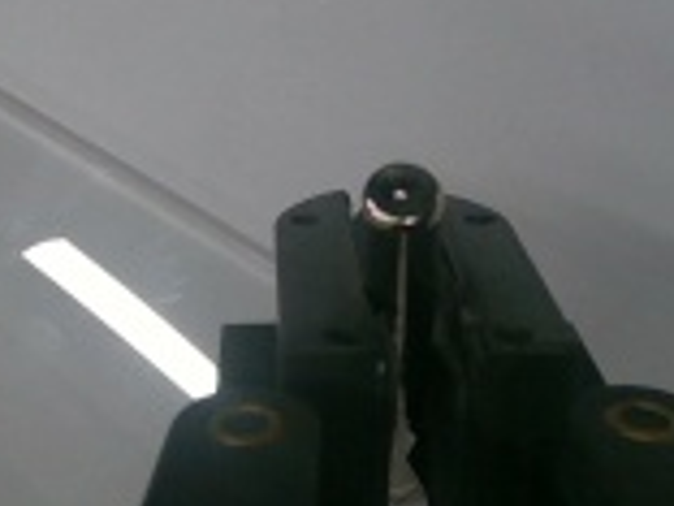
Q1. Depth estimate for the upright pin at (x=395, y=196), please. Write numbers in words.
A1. Four inches.

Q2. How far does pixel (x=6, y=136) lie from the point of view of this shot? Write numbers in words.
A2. Six inches.

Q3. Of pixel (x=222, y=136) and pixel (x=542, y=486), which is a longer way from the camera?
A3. Pixel (x=222, y=136).

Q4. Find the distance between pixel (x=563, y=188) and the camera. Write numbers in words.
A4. Five inches.

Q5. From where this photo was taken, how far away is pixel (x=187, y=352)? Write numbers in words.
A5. Six inches.

